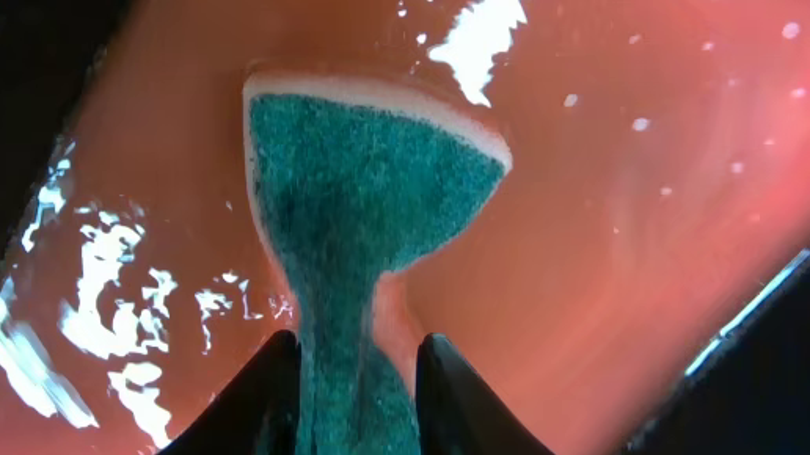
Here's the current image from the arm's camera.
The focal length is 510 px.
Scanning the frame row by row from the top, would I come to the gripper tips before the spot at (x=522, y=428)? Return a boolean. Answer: true
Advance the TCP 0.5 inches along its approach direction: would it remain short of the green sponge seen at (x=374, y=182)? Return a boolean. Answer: true
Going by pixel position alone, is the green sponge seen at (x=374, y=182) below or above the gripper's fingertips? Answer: above
